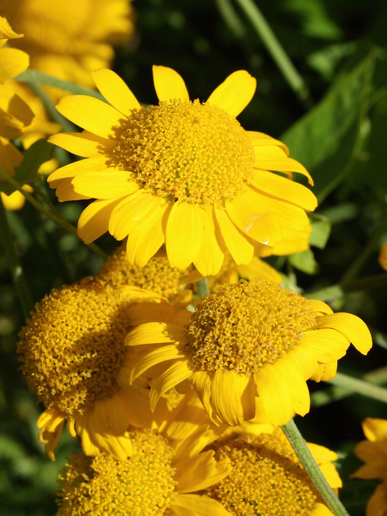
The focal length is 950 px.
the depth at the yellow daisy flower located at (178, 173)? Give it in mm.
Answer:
122 mm
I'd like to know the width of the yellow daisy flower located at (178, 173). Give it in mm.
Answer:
34 mm
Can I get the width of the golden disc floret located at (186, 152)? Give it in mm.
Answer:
17 mm
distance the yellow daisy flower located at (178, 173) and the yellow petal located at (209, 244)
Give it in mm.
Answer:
10 mm
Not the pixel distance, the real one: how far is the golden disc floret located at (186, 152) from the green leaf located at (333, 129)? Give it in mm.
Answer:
56 mm
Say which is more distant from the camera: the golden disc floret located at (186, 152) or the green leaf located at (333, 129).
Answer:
The green leaf
